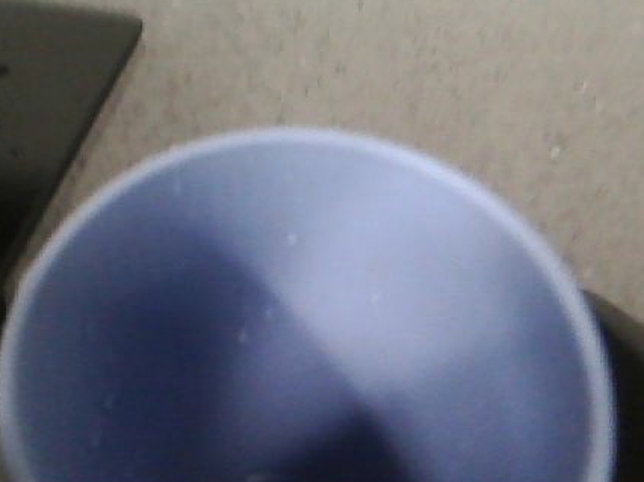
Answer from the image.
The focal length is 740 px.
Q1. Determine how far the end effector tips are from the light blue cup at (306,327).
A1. 0.4 centimeters

